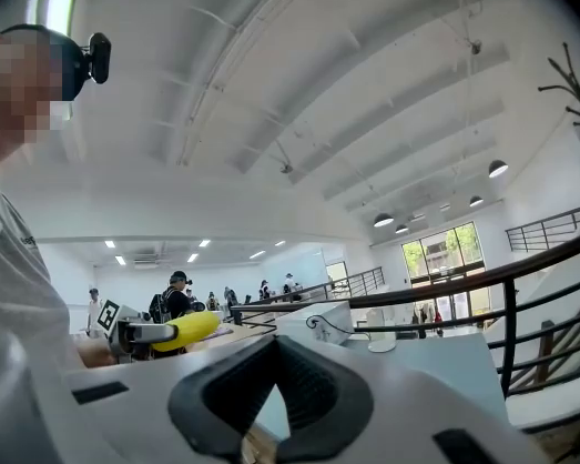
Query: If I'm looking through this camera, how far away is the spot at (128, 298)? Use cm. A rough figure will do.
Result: 404
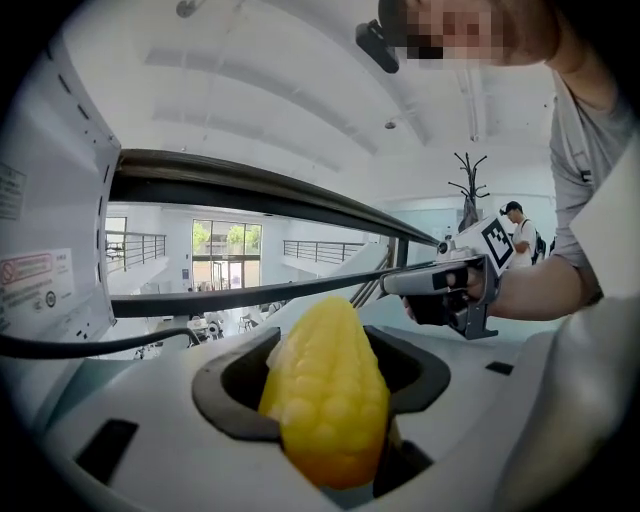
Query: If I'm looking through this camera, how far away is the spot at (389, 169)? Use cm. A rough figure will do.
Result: 362
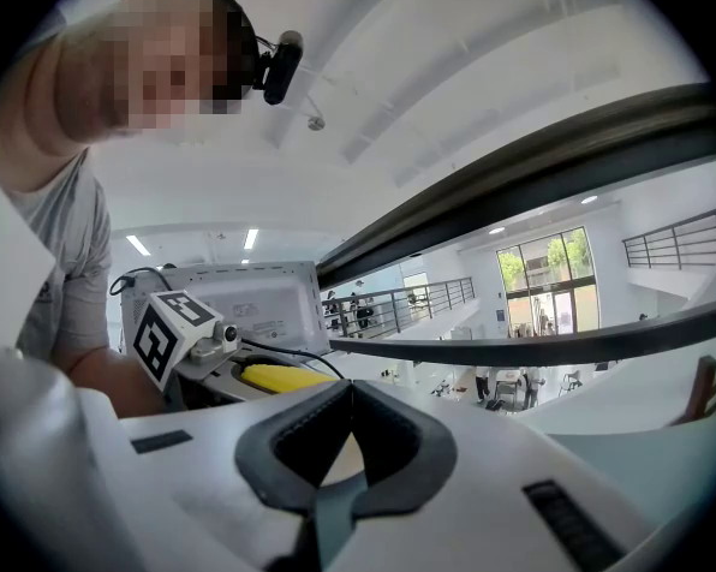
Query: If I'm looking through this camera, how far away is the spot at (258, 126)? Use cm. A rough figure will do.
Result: 188
